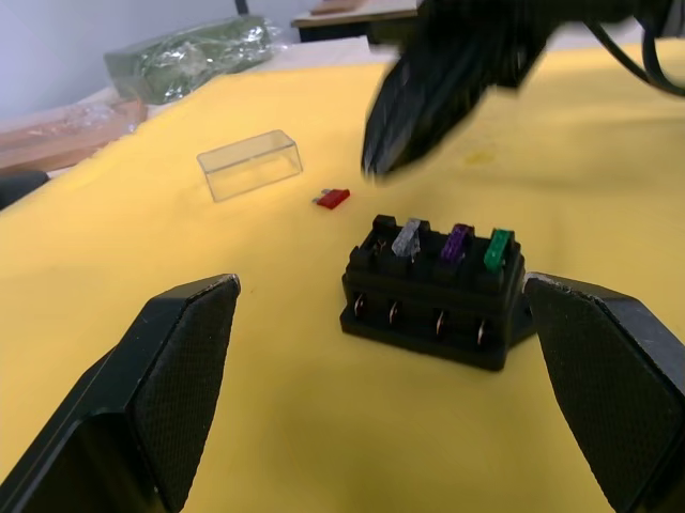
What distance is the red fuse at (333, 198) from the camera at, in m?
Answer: about 0.258 meters
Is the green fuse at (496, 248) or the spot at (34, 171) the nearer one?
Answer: the green fuse at (496, 248)
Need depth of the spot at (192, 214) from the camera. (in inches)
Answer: about 11.1 inches
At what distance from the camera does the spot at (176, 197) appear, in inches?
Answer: about 12.0 inches
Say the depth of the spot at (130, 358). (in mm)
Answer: about 64 millimeters
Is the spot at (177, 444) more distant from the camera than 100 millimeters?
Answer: no
